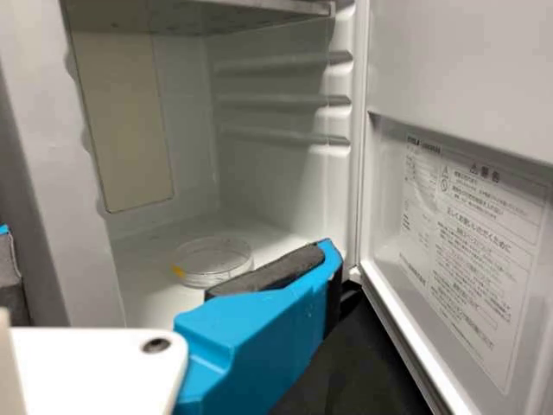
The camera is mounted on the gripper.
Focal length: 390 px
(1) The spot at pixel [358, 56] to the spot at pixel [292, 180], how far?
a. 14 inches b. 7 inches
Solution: b. 7 inches
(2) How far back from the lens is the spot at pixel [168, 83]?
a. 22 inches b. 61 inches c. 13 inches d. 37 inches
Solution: a. 22 inches
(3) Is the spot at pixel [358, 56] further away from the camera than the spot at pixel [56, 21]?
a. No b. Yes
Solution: b. Yes
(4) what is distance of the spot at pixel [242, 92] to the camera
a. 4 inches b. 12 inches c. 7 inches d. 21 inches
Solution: d. 21 inches
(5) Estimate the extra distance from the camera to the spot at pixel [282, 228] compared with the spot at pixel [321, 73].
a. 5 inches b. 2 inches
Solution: a. 5 inches
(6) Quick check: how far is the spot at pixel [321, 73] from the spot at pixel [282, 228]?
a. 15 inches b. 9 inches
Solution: b. 9 inches
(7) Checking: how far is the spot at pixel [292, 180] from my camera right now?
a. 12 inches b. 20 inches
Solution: b. 20 inches
